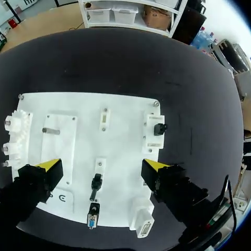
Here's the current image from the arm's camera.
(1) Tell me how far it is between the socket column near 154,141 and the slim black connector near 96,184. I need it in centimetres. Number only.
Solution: 9.9
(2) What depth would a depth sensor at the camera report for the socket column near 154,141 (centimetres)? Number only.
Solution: 15.9
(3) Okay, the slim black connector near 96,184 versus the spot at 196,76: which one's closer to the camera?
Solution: slim black connector near 96,184
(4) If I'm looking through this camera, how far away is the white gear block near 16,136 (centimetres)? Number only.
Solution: 12.8
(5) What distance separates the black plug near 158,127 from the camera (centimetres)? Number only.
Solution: 14.2
